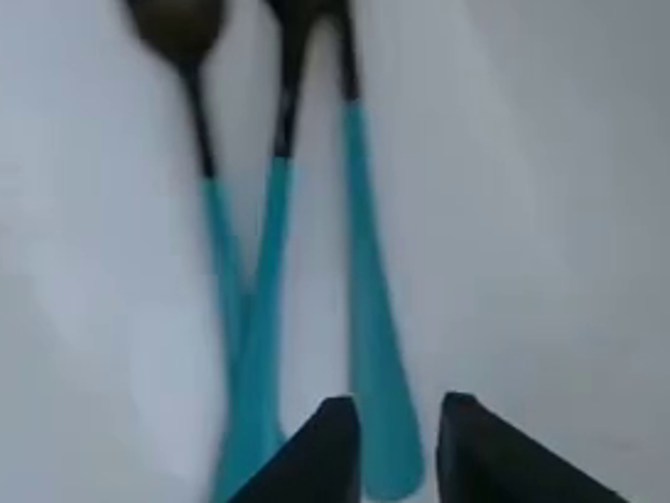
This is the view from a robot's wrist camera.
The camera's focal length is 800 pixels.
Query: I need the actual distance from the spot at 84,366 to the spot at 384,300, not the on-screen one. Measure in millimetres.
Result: 70 millimetres
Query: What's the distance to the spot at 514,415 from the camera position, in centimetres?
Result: 18.5 centimetres
